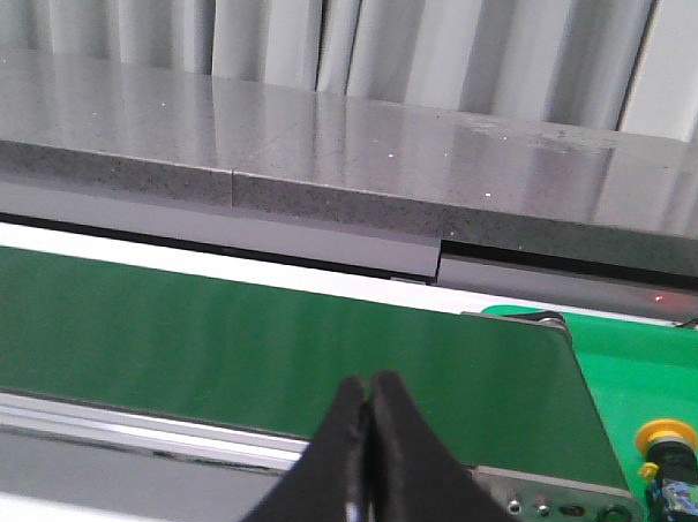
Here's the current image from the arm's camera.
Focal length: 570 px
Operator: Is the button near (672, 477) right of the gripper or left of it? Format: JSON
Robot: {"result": "right"}
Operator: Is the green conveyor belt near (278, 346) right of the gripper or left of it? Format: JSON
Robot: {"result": "left"}
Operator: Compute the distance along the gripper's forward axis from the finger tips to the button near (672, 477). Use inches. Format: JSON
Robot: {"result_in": 7.2}
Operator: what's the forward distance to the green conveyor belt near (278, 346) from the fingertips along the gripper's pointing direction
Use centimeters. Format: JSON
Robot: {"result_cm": 21.4}
